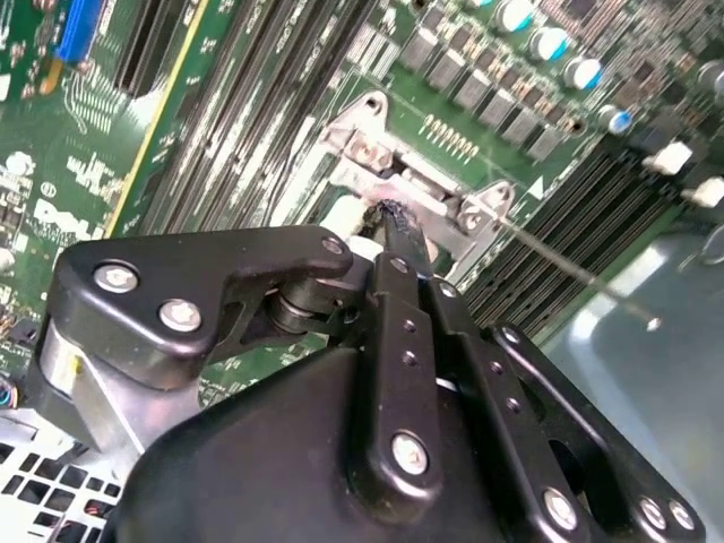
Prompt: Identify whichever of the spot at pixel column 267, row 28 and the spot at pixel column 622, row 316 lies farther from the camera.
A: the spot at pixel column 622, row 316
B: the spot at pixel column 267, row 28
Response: A

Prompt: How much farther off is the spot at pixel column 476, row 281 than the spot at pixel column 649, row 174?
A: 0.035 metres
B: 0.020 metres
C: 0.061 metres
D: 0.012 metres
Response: A

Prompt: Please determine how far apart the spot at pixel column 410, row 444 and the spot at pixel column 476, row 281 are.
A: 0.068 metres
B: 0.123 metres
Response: B

